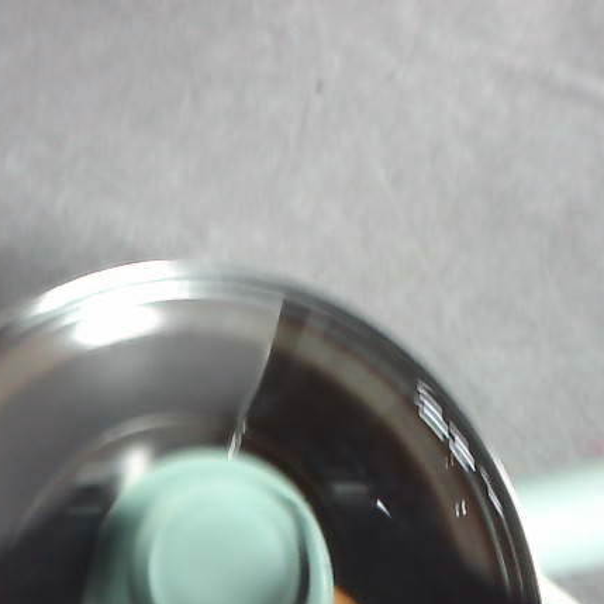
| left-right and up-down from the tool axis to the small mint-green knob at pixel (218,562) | left: 0.1 inches, down: 0.1 inches |
